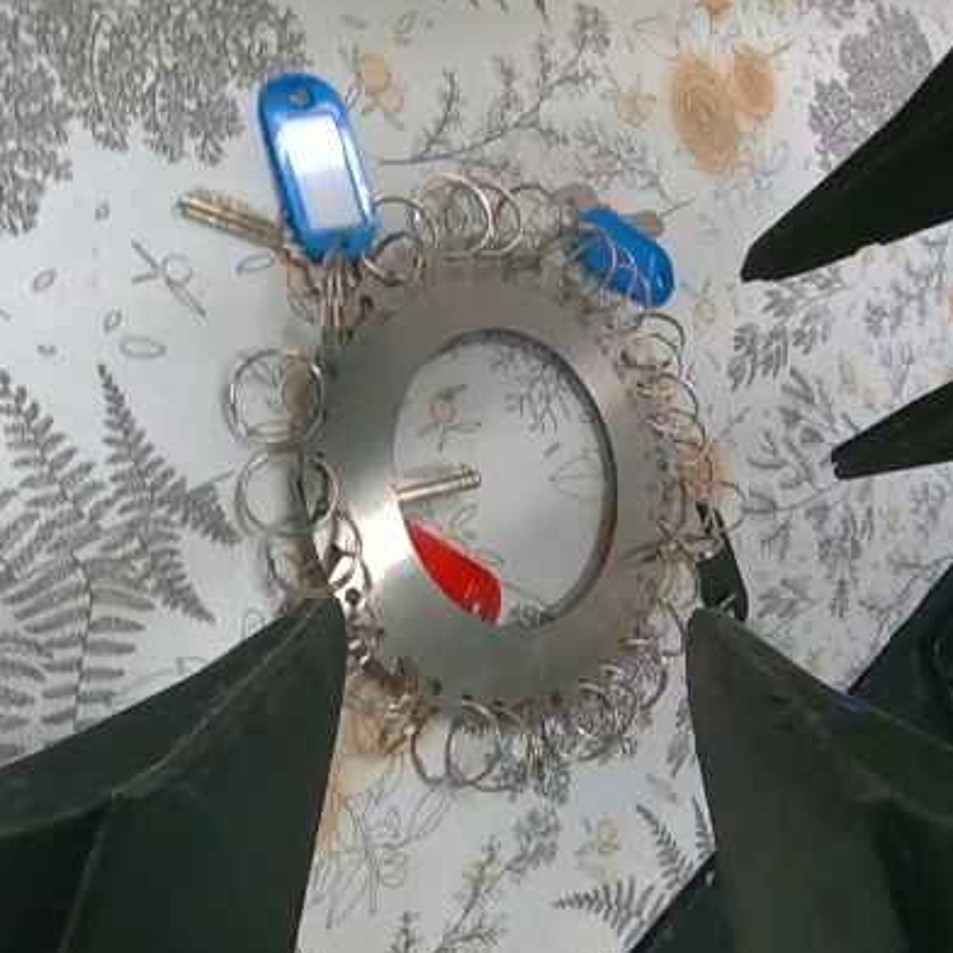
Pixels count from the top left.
<question>In the picture, is moving to the blue-tagged key at x=314, y=159 from the centre a move towards or away from the right edge?</question>
<answer>Away from.</answer>
<question>Treating the picture as a map oriented with north at the top, which is further south: the red-tagged key at x=455, y=572 or the blue-tagged key at x=314, y=159?</question>
<answer>The red-tagged key.</answer>
